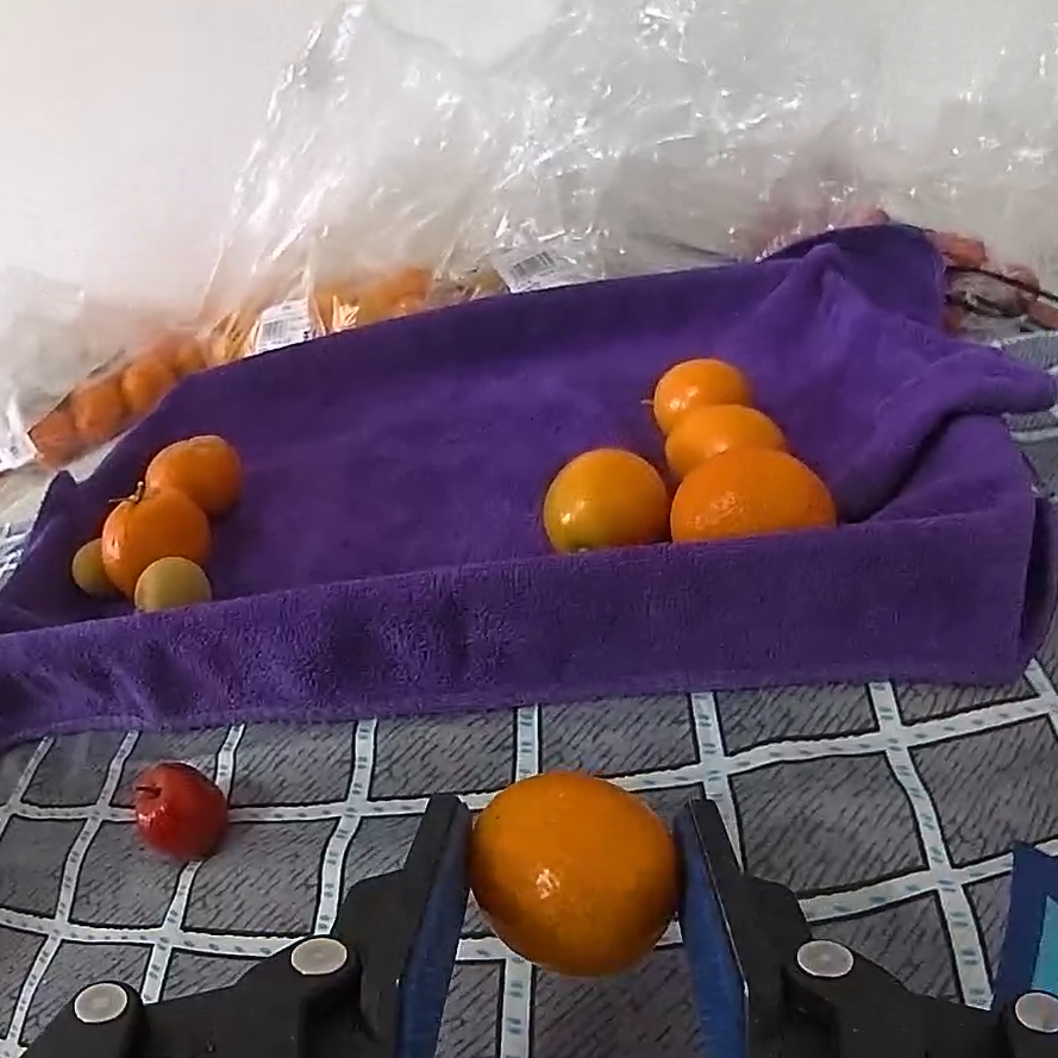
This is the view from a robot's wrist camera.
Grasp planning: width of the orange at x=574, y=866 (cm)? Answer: 3.3 centimetres
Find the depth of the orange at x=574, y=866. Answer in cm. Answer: 10.1 centimetres
